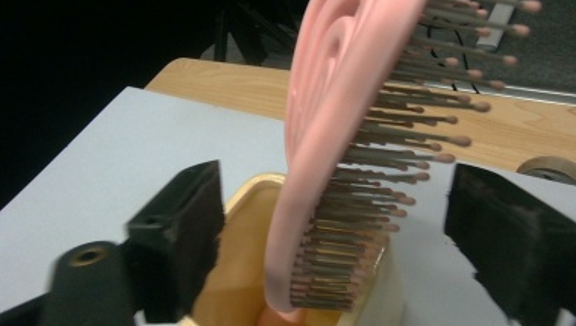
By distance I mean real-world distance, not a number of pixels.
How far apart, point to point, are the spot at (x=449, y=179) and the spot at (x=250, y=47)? 141.6cm
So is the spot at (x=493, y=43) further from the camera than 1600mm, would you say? Nope
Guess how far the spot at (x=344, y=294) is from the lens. 11.4cm
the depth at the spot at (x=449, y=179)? 25.3cm
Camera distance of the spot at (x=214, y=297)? 16.8cm
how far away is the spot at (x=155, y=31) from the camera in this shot 118.9cm
